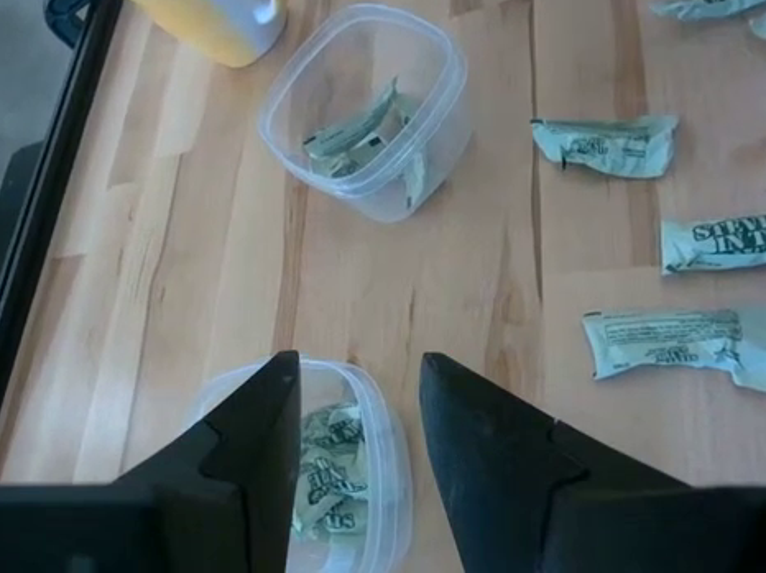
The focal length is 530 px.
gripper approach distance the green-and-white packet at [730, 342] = 60 millimetres
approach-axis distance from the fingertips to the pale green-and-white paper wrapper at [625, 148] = 121 millimetres
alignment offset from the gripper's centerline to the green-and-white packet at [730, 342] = right: 127 millimetres, then down: 22 millimetres
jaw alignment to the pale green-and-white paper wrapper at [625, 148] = right: 114 millimetres, then up: 34 millimetres
